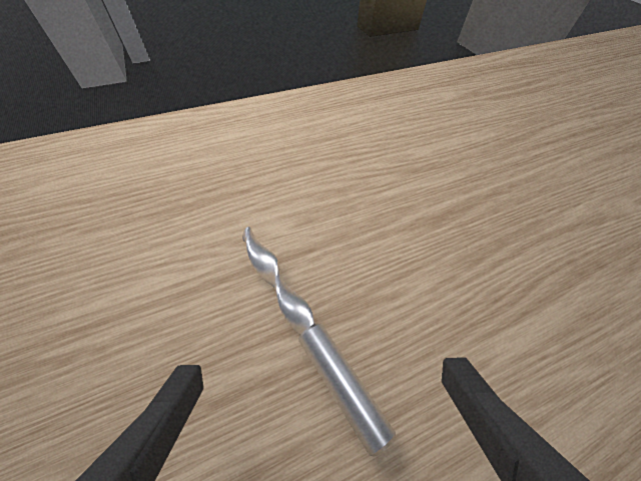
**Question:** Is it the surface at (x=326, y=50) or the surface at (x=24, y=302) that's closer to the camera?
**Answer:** the surface at (x=24, y=302)

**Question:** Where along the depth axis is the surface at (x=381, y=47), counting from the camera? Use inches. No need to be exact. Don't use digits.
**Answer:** eighty-two inches

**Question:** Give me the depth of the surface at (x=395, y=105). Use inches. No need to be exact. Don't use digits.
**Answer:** nine inches

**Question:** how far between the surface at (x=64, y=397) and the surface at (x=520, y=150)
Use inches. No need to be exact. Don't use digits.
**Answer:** twelve inches

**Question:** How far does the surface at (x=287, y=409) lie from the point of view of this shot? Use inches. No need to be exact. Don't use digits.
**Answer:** four inches

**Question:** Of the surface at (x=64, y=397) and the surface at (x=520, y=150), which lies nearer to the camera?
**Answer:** the surface at (x=64, y=397)

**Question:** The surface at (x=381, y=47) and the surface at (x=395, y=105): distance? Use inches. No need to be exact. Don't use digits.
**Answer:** ninety-one inches

